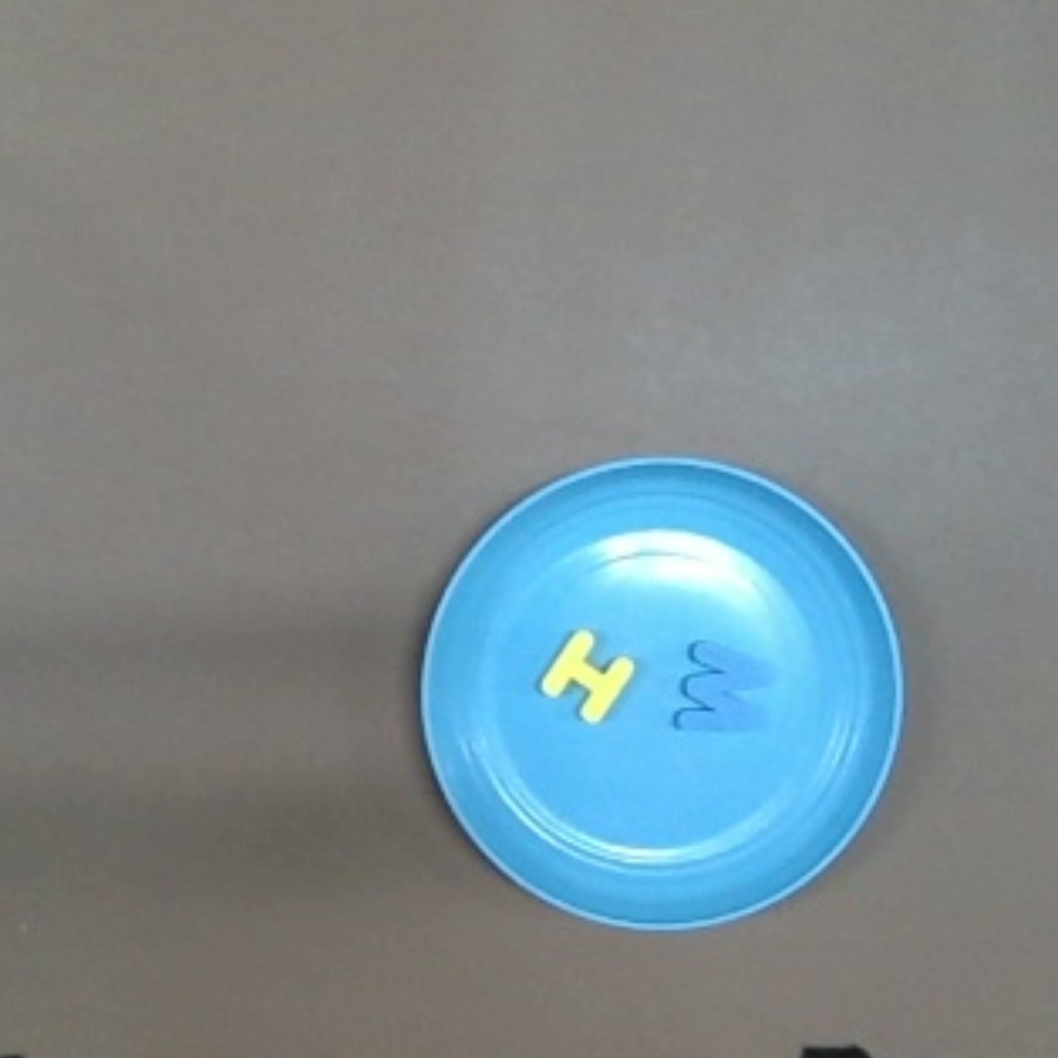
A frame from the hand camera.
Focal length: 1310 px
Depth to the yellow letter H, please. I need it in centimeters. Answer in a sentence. The z-distance from the camera to the yellow letter H is 55.4 centimetres.
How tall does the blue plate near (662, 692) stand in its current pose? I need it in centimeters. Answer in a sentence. In this pose, the height of the blue plate near (662, 692) is 1.8 centimetres.
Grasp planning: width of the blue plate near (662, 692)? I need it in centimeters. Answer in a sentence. Side to side, the width of the blue plate near (662, 692) is about 19.6 centimetres.
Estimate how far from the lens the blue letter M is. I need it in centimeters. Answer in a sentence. Measured from the camera, the blue letter M is 55.4 centimetres away.
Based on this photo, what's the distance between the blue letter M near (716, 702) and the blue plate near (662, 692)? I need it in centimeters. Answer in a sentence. A straight line from the blue letter M near (716, 702) to the blue plate near (662, 692) would be 2.3 centimetres long.
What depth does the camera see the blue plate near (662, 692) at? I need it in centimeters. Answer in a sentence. The distance from the camera to the blue plate near (662, 692) is 55.5 centimetres.
